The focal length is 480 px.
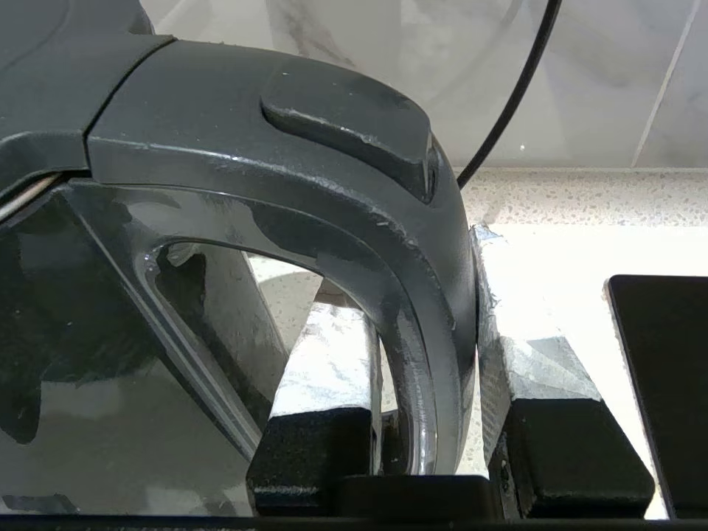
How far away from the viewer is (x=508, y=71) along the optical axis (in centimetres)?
29.4

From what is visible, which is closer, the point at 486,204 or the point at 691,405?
the point at 691,405

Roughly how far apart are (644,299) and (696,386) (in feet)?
0.212

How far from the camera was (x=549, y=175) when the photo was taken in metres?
0.345

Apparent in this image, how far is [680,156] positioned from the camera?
326 millimetres

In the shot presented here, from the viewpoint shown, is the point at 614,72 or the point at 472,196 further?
the point at 472,196

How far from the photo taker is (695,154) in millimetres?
323

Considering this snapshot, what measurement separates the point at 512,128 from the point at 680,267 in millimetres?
154

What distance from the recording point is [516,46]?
28.4 cm

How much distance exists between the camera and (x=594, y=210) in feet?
1.138

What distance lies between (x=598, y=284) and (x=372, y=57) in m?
0.215

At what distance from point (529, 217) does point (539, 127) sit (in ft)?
0.227

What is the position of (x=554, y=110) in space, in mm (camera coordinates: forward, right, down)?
(310, 134, -103)

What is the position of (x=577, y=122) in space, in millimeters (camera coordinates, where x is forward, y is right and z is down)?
(315, 152, -96)

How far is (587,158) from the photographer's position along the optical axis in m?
0.334

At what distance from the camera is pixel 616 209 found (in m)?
0.344

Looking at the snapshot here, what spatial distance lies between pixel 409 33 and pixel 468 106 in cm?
6.2

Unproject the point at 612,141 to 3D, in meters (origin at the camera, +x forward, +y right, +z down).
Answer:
(0.322, 0.181, -0.086)

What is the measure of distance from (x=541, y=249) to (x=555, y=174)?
56mm

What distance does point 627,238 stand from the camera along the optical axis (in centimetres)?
34.4

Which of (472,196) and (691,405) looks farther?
(472,196)
